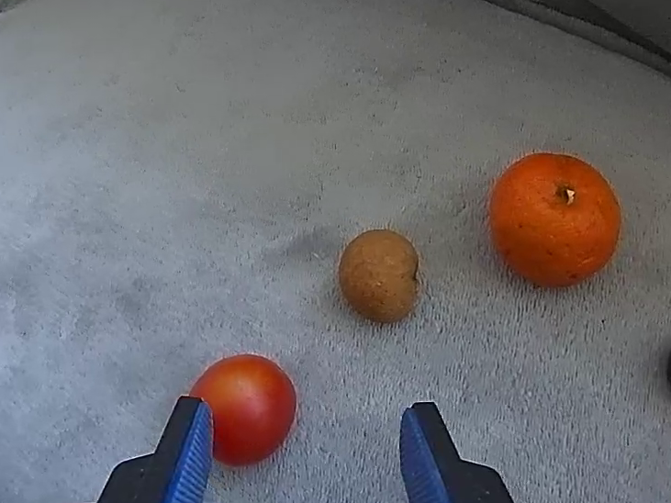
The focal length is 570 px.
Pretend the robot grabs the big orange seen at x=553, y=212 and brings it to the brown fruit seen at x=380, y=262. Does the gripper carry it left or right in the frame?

left

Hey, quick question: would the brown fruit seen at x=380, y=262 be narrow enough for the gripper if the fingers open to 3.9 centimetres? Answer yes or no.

yes

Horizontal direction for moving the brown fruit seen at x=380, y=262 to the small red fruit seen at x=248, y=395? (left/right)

left

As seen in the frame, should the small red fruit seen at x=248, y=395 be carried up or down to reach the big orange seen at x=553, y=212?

up

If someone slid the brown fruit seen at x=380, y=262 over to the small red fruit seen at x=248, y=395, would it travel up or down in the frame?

down

